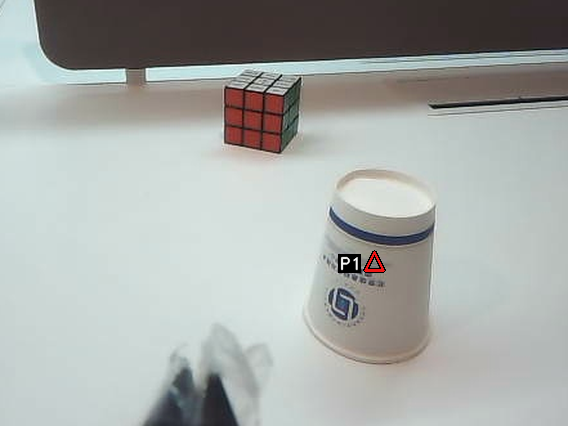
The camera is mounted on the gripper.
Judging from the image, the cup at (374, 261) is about 102 millimeters long.
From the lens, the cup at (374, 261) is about 291 millimeters away.
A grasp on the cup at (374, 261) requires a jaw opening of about 59 millimeters.
